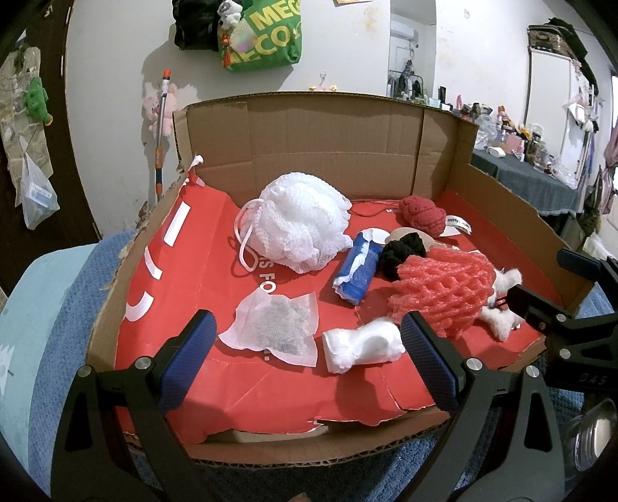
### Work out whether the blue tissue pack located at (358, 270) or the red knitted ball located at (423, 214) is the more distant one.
the red knitted ball

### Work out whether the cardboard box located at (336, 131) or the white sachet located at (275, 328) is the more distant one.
the cardboard box

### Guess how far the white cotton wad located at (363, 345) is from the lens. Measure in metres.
around 0.123 metres

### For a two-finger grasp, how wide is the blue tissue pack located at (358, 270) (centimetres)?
around 2.5 centimetres

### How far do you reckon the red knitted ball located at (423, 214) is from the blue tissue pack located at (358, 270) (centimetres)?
around 12.4 centimetres

